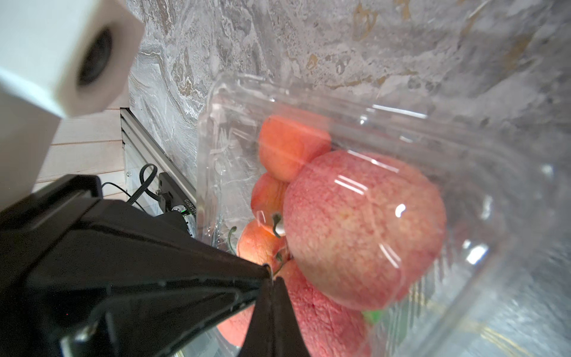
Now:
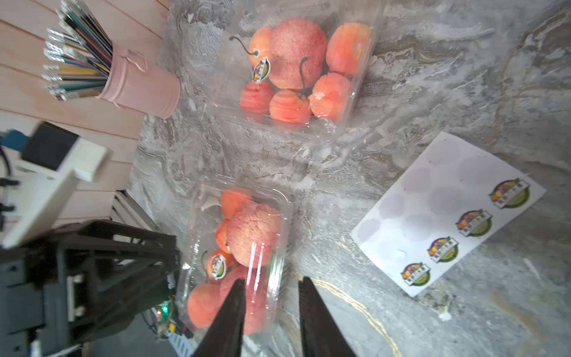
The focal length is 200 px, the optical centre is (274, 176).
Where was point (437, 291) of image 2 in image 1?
out of view
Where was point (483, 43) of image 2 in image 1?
out of view
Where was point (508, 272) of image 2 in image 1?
out of view
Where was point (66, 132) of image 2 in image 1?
moved
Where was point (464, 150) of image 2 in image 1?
out of view
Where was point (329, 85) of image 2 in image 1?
out of view
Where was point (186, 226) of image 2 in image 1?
[205, 166]
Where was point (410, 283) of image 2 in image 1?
out of view
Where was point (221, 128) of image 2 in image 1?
out of view
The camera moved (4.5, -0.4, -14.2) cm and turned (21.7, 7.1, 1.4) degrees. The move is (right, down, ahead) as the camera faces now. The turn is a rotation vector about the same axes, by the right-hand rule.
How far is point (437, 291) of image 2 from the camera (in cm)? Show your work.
In image 1: out of view, so can't triangulate
Depth by eye ≈ 16.8 cm
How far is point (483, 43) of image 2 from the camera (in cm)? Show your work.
In image 1: out of view, so can't triangulate
Depth by eye ≈ 16.3 cm
